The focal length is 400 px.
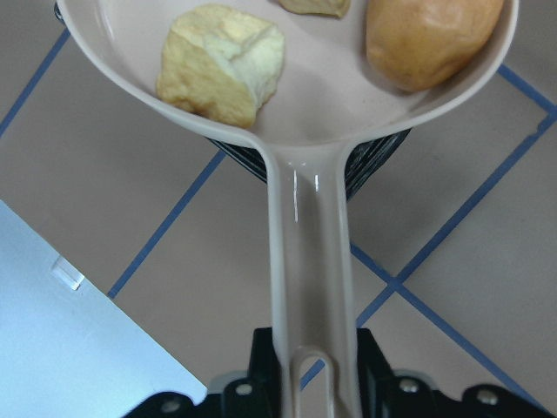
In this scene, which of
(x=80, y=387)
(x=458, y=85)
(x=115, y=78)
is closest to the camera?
(x=115, y=78)

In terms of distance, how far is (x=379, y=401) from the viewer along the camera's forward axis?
0.385 feet

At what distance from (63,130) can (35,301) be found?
42.48 inches

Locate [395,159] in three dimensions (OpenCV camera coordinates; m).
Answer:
(0.120, -0.053, 0.421)

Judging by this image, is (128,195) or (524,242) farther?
(128,195)

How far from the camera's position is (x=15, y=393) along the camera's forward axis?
1357 millimetres

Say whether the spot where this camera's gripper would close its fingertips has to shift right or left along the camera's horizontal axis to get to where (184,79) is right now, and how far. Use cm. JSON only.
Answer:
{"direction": "left", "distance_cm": 6.4}

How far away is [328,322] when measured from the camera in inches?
5.85

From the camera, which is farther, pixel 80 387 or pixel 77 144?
pixel 80 387

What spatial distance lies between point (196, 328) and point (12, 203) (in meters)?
0.27

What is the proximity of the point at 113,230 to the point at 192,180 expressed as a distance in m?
0.11

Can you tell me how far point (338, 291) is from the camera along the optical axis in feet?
0.49

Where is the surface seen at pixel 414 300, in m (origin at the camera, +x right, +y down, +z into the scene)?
(0.141, 0.095, 0.425)

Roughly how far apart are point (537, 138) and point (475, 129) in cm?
5.9

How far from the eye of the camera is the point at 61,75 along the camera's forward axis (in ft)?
1.54

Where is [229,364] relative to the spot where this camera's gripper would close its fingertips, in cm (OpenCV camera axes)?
(-7.1, 11.8, 29.9)

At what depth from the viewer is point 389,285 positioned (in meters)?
0.43

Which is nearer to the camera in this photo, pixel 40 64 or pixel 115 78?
pixel 115 78

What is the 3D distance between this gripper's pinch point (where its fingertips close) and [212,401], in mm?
57

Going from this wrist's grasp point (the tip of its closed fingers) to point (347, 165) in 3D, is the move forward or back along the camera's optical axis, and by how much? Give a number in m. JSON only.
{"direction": "forward", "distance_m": 0.047}

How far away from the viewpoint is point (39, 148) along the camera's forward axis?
0.48 metres

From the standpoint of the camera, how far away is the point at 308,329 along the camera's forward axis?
0.489 feet

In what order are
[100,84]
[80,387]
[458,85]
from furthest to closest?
[80,387] → [100,84] → [458,85]

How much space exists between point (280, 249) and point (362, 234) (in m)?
0.29

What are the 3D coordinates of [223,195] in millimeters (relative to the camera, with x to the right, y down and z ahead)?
(-64, -17, 450)

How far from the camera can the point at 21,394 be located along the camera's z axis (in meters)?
1.35

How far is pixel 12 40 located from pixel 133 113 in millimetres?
178
